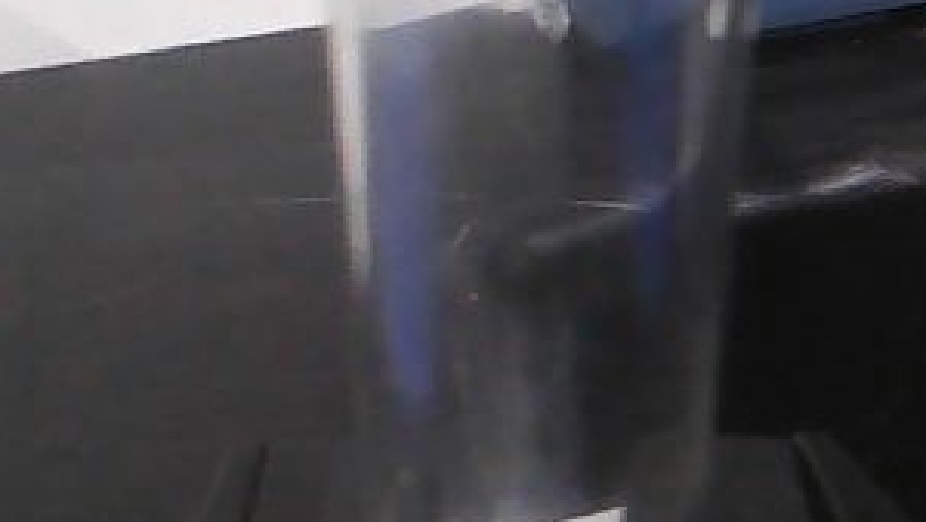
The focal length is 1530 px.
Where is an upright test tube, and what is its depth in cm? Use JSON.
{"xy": [532, 69], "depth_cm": 8.1}
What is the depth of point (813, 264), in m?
0.52
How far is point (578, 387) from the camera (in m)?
0.09
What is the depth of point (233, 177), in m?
0.55
